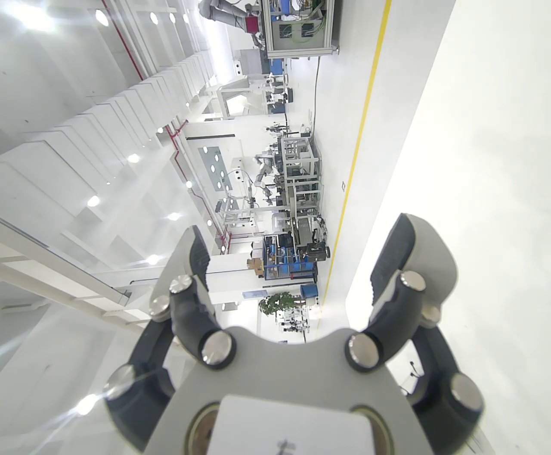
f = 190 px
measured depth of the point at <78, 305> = 4.11 meters
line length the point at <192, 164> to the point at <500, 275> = 7.20 meters
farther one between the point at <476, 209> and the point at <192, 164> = the point at <192, 164>
